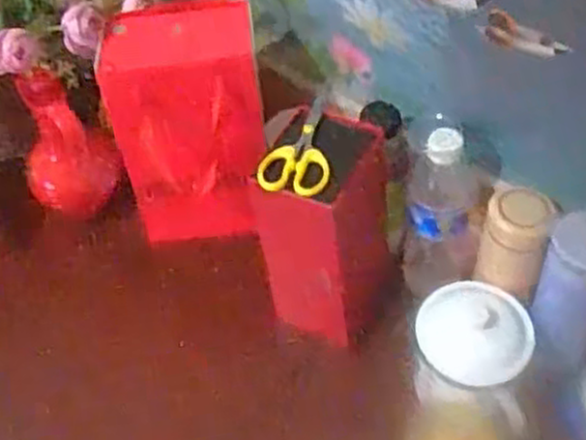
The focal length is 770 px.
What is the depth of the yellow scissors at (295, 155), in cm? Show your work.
Opposite edges: (307, 110), (307, 198)
True size across the line of sight ≈ 8.0 cm
Size in the image = 198 - 110 = 88 px
Depth = focal length × true size / size in the image = 770 × 8.0 / 88 = 70.0 cm
